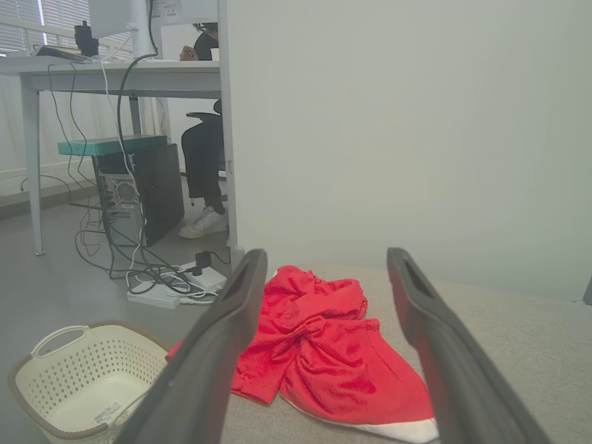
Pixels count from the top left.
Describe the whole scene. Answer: A crumpled red cloth item lies on a light surface in front of a pale panel, with two dark gripper fingers in the foreground and a cream basket at the lower left. Behind it on the left is a desk with a computer case and tangled cables under it. Someone in dark trousers and white shoes is partly visible by the desk.
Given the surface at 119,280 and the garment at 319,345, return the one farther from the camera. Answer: the surface at 119,280
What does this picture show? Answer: It shows a gripper's fingers in front of a red cloth item, with a cream basket and an office desk nearby.
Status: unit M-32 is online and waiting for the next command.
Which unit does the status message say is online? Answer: Unit M-32
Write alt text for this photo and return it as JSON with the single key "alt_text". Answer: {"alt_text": "A gripper's two dark fingers in front of a crumpled red cloth item, with a cream basket to the left and a desk with cables behind."}
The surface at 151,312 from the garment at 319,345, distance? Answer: about 40.1 inches
